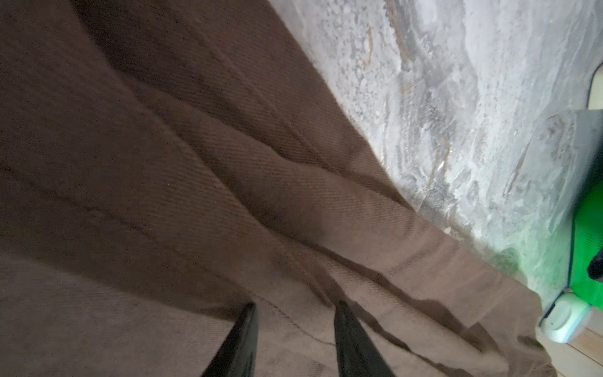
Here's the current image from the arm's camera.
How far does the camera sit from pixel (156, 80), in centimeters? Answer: 7.2cm from the camera.
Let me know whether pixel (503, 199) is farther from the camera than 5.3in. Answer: Yes
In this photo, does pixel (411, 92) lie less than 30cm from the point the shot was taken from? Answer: Yes
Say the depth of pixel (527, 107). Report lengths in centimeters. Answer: It's 17.1cm away.
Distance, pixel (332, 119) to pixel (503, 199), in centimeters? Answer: Best guess: 21.3cm.
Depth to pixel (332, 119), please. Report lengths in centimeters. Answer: Roughly 10.1cm from the viewpoint.
